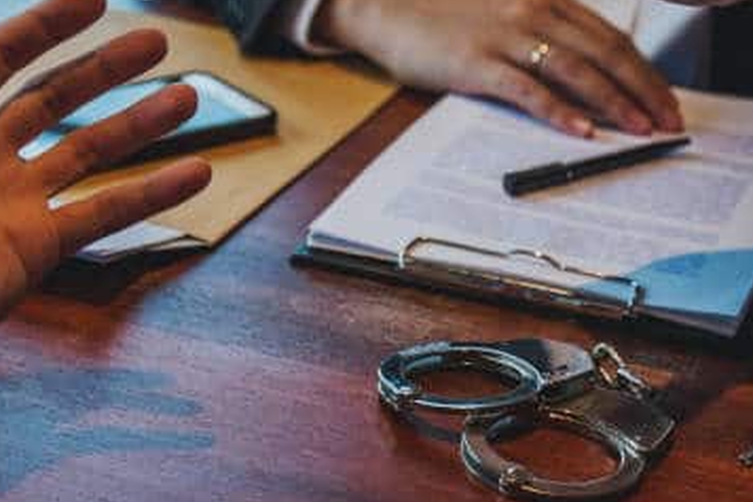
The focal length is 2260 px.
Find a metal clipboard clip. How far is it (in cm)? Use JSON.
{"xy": [519, 280], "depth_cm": 109.4}
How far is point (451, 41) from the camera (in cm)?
132.9
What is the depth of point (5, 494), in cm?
94.3
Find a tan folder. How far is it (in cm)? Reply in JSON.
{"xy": [256, 159], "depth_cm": 122.9}
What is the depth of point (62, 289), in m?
1.091
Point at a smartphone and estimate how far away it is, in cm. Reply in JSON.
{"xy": [189, 136], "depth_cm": 122.3}
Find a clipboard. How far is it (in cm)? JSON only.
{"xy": [582, 301], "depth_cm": 108.1}
